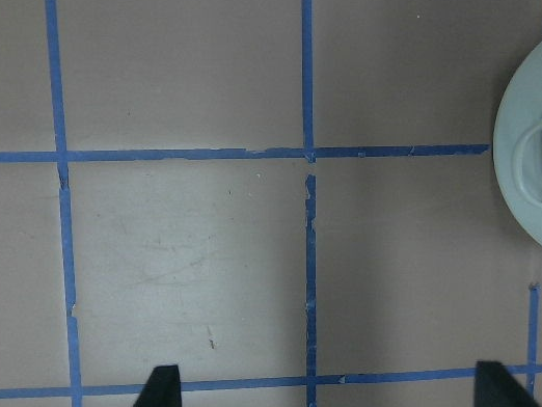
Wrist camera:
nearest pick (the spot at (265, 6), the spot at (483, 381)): the spot at (483, 381)
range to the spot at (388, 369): 20 in
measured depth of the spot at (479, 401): 5 in
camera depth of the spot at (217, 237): 19 in
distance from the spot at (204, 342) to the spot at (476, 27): 16 in
